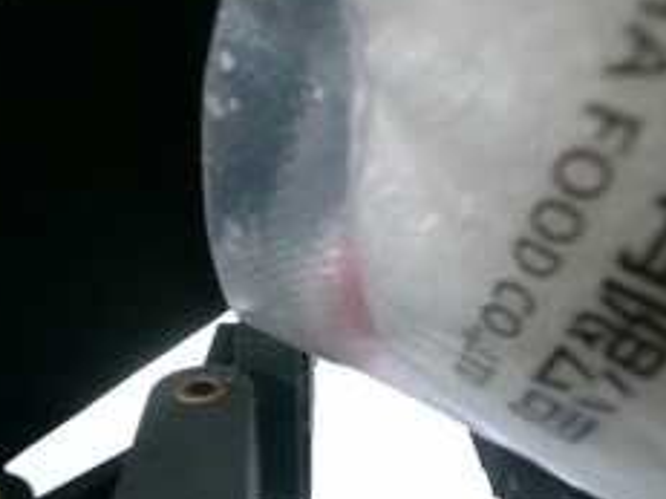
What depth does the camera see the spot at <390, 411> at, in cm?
around 32.8 cm
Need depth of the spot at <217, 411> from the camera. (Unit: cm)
around 7.1 cm
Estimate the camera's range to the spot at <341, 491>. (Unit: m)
around 0.298 m
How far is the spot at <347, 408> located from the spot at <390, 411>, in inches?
around 1.0 in
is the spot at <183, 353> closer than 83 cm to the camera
yes
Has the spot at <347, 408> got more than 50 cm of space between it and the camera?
no
